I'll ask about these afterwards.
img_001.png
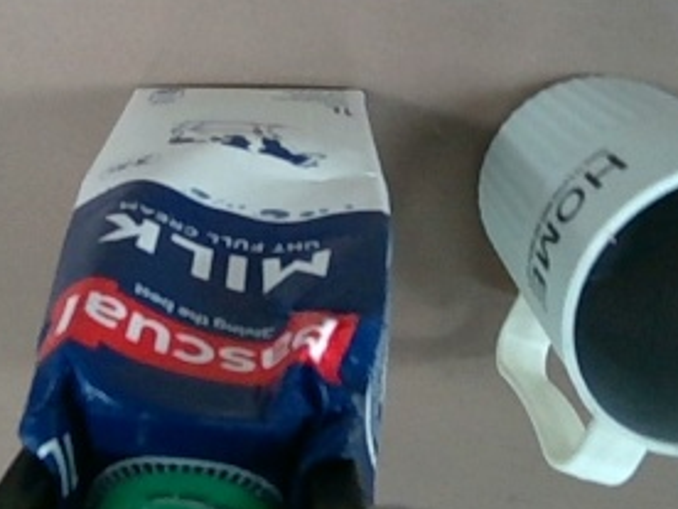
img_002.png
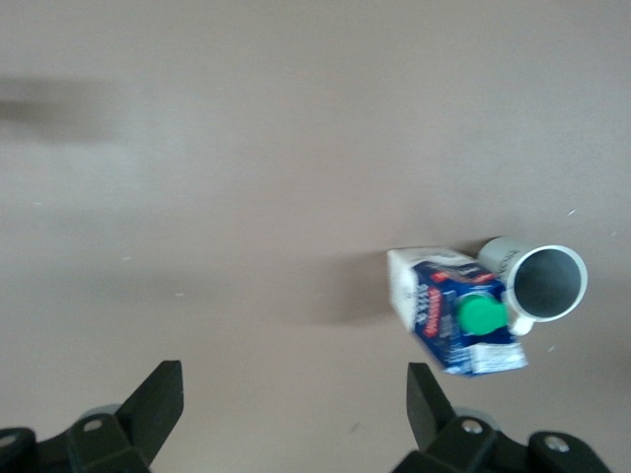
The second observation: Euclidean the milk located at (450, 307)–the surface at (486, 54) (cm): 33
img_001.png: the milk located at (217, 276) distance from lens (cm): 18
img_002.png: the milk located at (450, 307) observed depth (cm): 31
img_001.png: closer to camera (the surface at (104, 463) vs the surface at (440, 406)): surface at (104, 463)
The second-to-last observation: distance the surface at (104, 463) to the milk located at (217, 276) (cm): 4
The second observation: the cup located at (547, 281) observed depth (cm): 45
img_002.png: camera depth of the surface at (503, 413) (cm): 53
